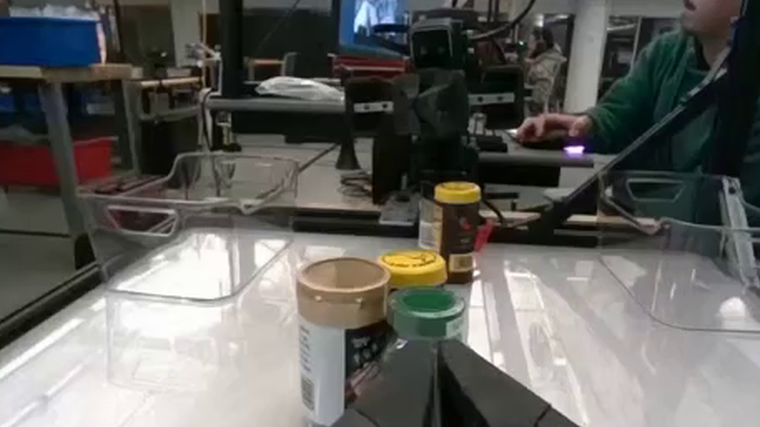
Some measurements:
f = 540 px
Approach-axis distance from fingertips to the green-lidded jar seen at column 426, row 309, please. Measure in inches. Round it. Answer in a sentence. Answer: The approach depth from the fingertips to the green-lidded jar seen at column 426, row 309 is about 5 inches.
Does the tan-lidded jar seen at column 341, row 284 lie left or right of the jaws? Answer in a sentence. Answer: Horizontally, the tan-lidded jar seen at column 341, row 284 is offset from the gripper to the left.
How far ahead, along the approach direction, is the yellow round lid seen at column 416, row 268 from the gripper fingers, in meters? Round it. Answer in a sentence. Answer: The yellow round lid seen at column 416, row 268 lies ahead of the gripper tips, along the gripper axis, by 0.21 meters.
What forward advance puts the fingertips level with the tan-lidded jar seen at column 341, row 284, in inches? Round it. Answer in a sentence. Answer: In the gripper's forward direction, the gap from the tips to the tan-lidded jar seen at column 341, row 284 measures 8 inches.
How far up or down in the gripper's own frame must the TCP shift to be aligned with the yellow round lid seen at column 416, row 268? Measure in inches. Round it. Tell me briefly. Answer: It's 2 inches down.
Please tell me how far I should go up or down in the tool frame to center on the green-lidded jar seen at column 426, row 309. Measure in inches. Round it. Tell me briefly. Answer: It's 2 inches down in the gripper's frame.
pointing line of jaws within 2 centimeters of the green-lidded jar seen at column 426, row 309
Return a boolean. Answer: false
